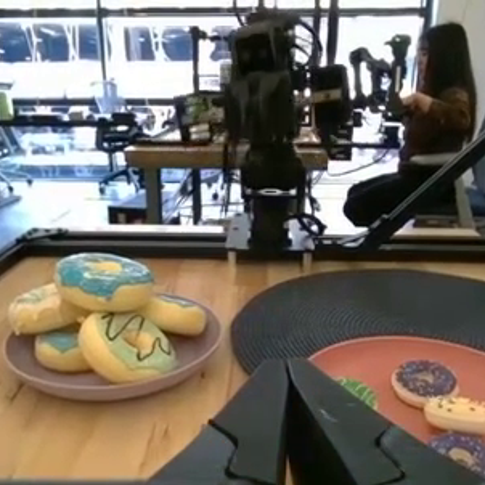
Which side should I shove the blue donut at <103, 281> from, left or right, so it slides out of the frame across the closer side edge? right
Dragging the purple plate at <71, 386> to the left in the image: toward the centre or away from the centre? away from the centre
